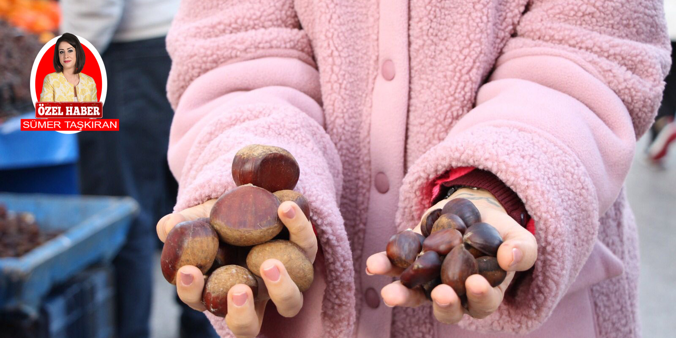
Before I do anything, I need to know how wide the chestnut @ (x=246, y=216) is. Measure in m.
0.041 meters
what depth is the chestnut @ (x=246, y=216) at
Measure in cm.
43.9 centimeters
